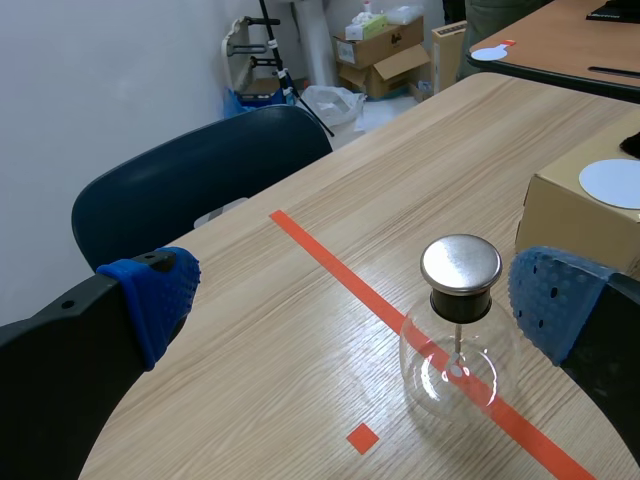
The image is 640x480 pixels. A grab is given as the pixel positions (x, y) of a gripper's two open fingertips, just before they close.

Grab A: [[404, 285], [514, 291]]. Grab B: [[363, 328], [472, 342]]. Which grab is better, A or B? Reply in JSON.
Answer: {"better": "A", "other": "slips"}

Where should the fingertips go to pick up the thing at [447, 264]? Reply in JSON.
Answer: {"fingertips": [[405, 284], [513, 296]]}

